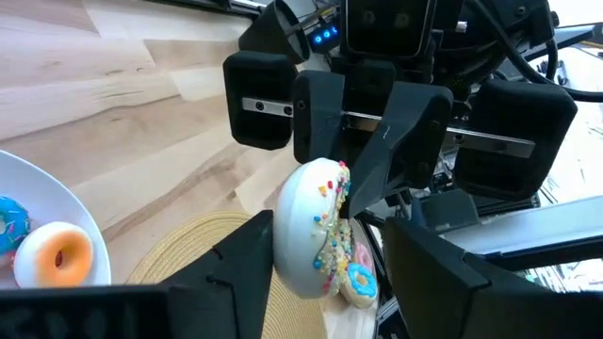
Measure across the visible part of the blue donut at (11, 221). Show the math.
Real size ≈ 3.3 cm
Opposite edges: (15, 201), (15, 250)
Apparent size = 250 − 201 = 49 px
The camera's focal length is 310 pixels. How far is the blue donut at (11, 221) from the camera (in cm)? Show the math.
Distance = focal length × real size ÷ apparent size = 310 × 3.3 ÷ 49 = 20.9 cm
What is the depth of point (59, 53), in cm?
27.7
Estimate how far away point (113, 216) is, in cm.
27.1
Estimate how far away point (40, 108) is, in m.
0.248
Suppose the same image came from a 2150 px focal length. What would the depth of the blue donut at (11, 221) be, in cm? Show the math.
Distance = focal length × real size ÷ apparent size = 2150 × 3.3 ÷ 49 = 144.8 cm
